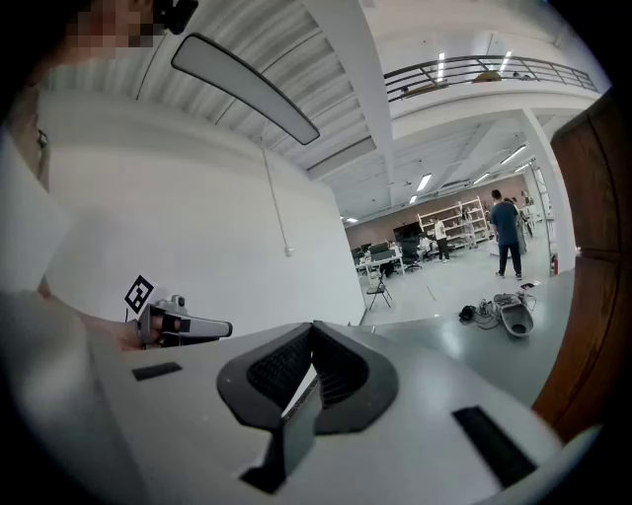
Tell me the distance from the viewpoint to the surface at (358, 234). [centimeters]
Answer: 596.0 cm
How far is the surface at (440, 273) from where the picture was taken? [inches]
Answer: 143.7 in
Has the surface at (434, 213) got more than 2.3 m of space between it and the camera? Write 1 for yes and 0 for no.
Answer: 1
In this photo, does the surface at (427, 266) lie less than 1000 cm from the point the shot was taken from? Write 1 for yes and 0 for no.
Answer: 1
